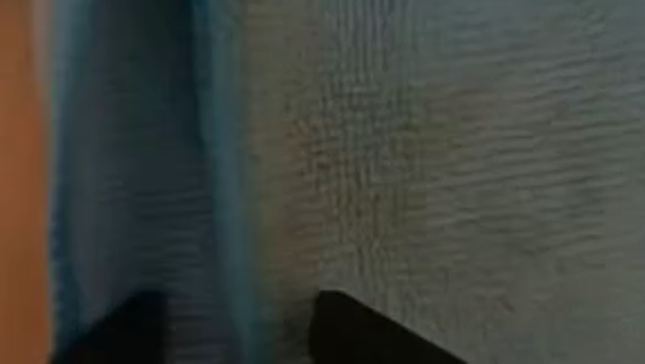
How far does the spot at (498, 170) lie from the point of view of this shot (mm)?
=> 113 millimetres
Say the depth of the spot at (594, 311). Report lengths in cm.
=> 11.8 centimetres
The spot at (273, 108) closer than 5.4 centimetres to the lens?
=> no
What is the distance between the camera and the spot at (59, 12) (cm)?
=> 9.1 centimetres
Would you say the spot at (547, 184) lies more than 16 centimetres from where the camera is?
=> no
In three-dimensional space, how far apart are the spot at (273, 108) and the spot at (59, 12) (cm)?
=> 3.2 centimetres
